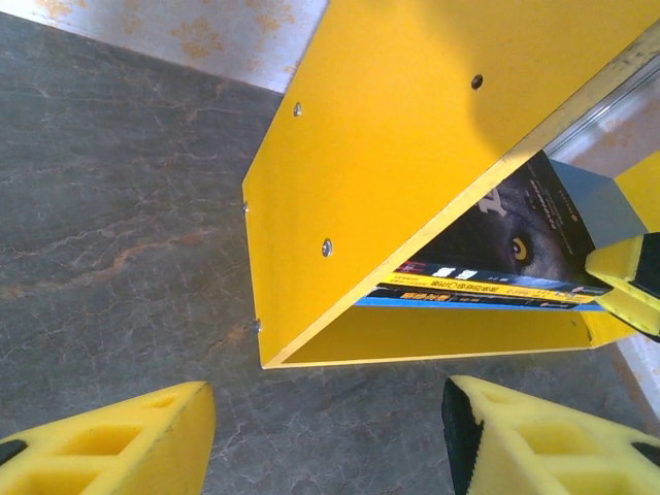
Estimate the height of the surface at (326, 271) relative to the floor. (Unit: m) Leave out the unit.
0.128
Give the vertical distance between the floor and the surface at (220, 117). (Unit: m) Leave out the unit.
0.000
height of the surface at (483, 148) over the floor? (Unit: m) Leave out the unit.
0.258
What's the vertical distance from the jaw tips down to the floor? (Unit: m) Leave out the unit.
0.240
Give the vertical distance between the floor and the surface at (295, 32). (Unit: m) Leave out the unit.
0.085
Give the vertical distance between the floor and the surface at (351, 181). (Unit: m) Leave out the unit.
0.177
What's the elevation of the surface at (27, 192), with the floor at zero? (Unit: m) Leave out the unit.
0.000
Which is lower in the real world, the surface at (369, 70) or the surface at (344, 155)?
surface at (344, 155)
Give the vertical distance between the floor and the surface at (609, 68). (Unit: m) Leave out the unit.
0.304
